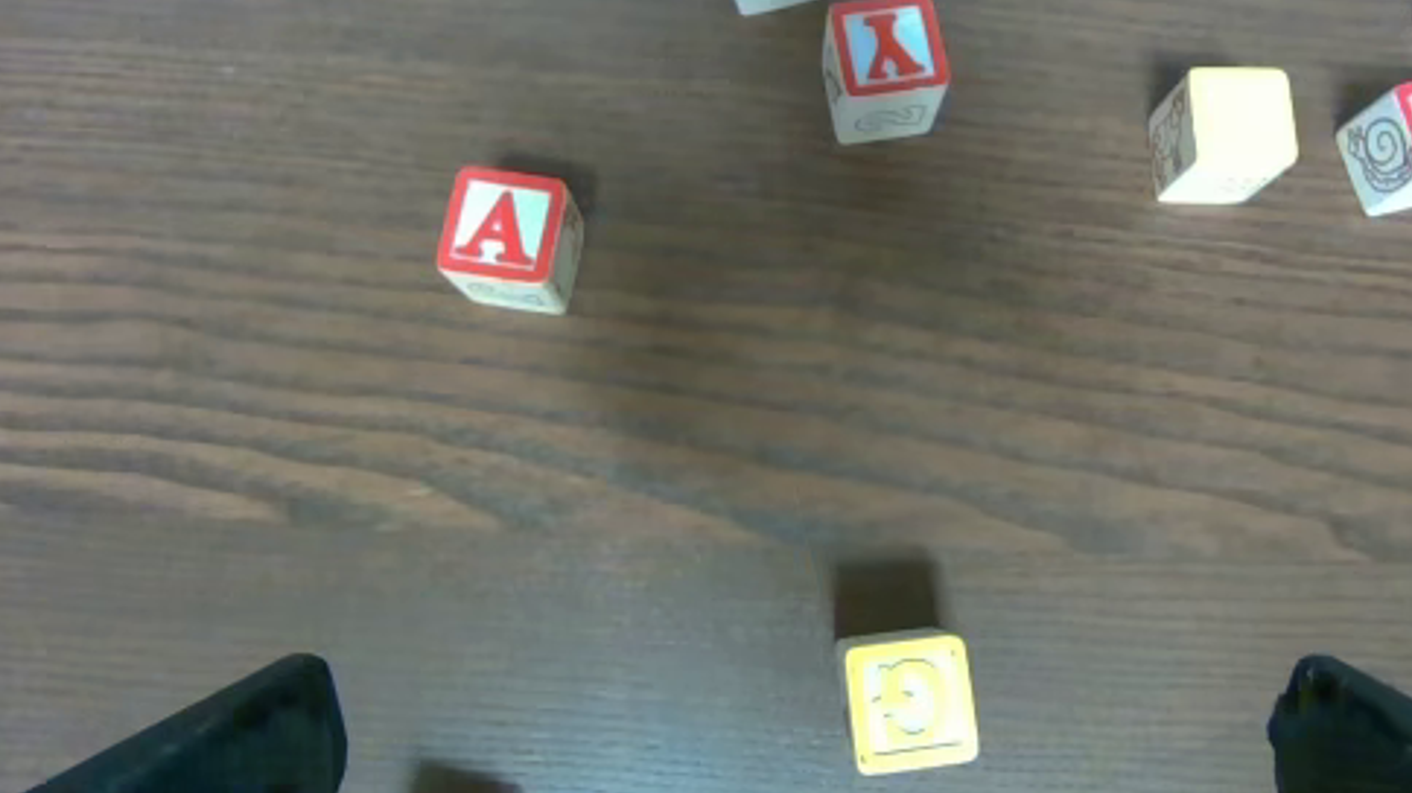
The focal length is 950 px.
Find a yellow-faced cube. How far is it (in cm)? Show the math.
Location: (900, 669)
Edge pixels: (900, 632), (918, 768)
Size in pixels = √((918 - 900)² + (768 - 632)²) = 137 px
Real size ≈ 3.2 cm
Distance from the camera = focal length · real size / size in pixels = 950 · 3.2 / 137 = 22.2 cm
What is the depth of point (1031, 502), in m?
0.273
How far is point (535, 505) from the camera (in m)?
0.266
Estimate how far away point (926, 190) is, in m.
0.291
